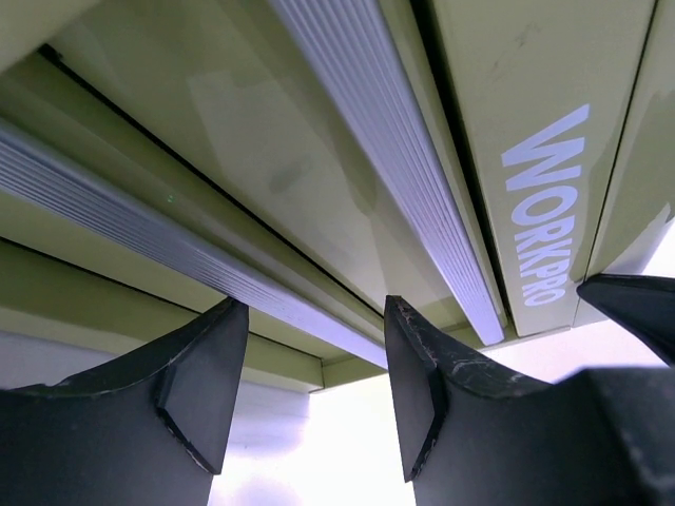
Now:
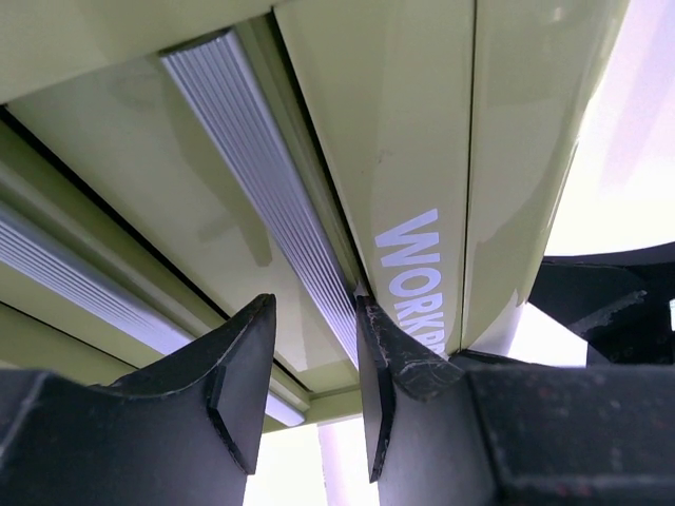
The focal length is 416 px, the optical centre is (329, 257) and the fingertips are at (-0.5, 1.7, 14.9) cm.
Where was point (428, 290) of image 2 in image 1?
[559, 214]
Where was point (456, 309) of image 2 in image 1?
[586, 233]
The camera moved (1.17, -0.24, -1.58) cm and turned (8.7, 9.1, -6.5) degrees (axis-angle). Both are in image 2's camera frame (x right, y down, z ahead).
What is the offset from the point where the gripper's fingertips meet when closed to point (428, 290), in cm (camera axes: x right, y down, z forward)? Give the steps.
Match in image 1: (559, 214)
Lens distortion: small
Without the rotation = (559, 214) rotated by (-8.7, -9.1, 6.5) degrees = (479, 299)
Shift in x = 479 − 428 = 51 px
Pixels from centre = 479 − 329 = 150 px
Depth = (focal length × move right − pixels from centre × move ahead) ÷ shift = (416 × 1.17 − 150 × (-1.58)) ÷ 51 = (486.72 − (-237)) ÷ 51 = 723.72 ÷ 51 = 14.2 cm
Right of the camera = (x − centre x) × depth ÷ focal length = (428 − 329) × 14.2 ÷ 416 = 3.4 cm
Down from the camera = (y − centre y) × depth ÷ focal length = (290 − 257) × 14.2 ÷ 416 = 1.1 cm
Offset = (right, down, depth) − fingertips = (3.4, 1.1, 14.2) − (-0.5, 1.7, 14.9) = (3.9, -0.6, -0.7) cm
If I closed now, would that point be between the fingertips? maybe
